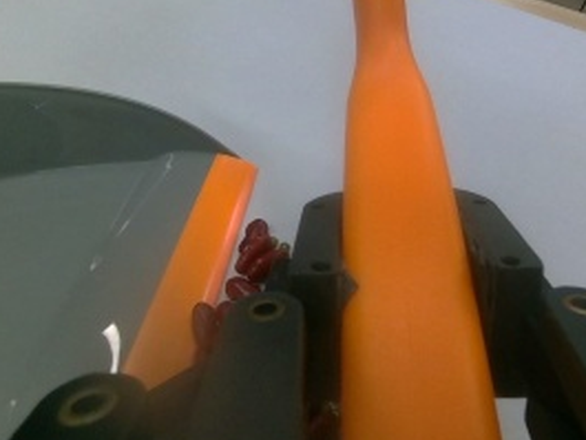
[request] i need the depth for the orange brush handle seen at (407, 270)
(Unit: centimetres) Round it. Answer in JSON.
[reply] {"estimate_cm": 8}
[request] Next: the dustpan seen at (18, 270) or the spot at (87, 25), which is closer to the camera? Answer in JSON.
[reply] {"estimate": "dustpan seen at (18, 270)"}
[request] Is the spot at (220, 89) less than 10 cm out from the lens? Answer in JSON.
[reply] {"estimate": false}
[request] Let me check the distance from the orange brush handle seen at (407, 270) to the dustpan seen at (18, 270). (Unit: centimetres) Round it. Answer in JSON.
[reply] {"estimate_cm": 13}
